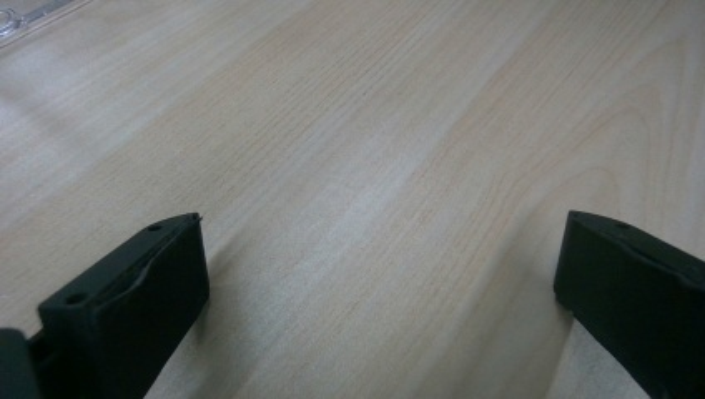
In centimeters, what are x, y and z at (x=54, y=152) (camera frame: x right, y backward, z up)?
(-10.2, -12.2, 1.6)

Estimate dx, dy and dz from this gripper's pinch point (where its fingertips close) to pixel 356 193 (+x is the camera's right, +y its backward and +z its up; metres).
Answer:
(-0.008, -0.002, 0.009)

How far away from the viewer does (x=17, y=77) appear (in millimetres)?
137

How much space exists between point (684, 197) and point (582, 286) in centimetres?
7.0

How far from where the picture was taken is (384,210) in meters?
0.113

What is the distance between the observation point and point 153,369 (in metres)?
0.066

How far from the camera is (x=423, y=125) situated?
0.129 m

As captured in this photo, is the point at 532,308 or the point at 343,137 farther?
the point at 343,137

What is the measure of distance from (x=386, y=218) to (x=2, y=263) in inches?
4.46

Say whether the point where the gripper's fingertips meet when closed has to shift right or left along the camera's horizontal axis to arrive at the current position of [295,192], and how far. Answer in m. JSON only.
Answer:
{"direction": "left", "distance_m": 0.028}

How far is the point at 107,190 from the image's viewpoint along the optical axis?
0.116 m

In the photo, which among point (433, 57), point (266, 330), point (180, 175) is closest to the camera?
point (266, 330)

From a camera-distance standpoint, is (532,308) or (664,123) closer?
(532,308)

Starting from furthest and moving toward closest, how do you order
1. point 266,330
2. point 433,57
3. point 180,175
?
point 433,57 → point 180,175 → point 266,330

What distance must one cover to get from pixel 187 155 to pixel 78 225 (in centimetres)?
3.8

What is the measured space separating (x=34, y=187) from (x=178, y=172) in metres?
0.046

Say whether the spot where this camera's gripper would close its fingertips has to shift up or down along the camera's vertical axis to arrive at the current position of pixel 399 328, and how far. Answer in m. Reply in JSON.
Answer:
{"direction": "down", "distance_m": 0.027}

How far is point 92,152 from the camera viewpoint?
0.401ft

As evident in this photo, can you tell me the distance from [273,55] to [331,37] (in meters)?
0.025

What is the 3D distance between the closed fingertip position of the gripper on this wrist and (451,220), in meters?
0.021

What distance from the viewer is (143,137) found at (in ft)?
0.410

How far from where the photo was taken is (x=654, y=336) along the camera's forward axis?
0.208 ft

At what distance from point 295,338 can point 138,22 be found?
14.7 cm

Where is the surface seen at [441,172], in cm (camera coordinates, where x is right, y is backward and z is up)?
(2.9, -12.0, 0.9)

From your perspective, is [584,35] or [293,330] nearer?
[293,330]

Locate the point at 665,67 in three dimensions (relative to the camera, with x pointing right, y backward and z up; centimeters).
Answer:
(12.5, -14.3, 5.3)

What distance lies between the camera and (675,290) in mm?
59
